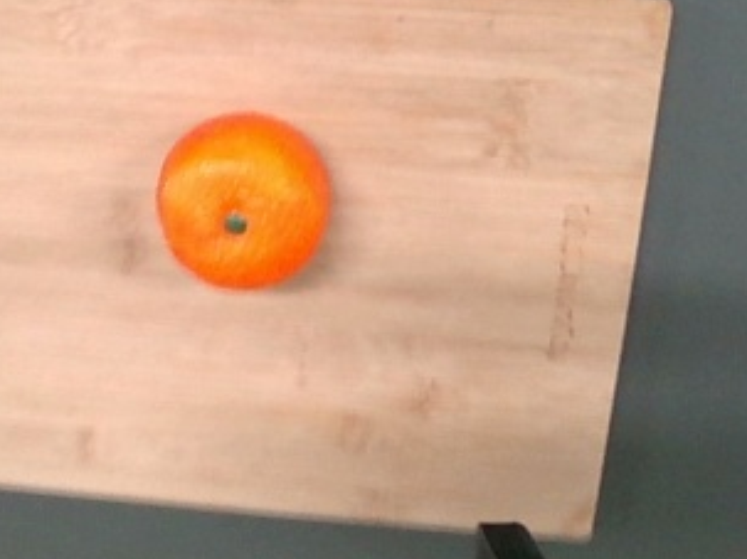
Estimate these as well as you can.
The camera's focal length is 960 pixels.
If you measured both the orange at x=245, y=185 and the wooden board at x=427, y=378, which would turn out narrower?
orange
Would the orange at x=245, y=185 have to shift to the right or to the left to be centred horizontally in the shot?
right
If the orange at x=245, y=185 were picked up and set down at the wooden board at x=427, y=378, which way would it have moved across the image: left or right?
right
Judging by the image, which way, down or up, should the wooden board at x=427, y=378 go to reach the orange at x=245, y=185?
up
